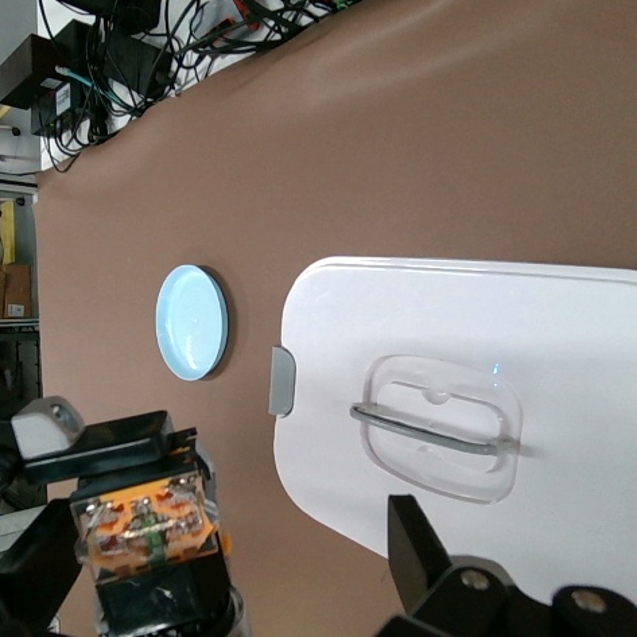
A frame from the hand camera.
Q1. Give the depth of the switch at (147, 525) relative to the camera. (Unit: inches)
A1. It's roughly 5.7 in from the lens.

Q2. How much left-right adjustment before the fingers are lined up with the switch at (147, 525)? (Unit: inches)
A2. About 0.9 in to the left, I think.

